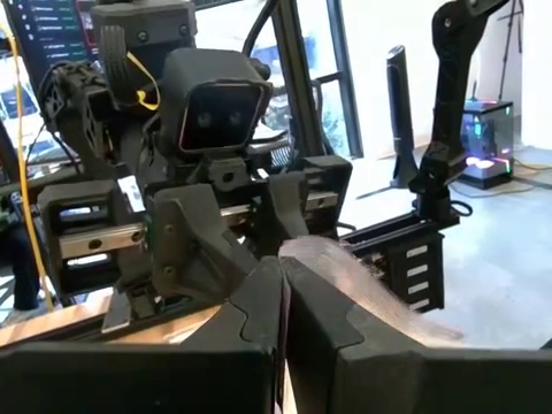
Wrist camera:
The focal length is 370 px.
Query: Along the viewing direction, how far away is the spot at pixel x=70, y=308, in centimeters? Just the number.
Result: 77.0
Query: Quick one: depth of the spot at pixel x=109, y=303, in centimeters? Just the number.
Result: 75.0
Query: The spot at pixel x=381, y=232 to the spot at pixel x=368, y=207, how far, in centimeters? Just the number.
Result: 204.0
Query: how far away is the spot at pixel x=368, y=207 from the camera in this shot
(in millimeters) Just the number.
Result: 2776
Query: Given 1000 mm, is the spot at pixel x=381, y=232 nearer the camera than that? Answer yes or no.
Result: Yes.
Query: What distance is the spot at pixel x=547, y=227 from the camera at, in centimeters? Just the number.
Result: 208.0
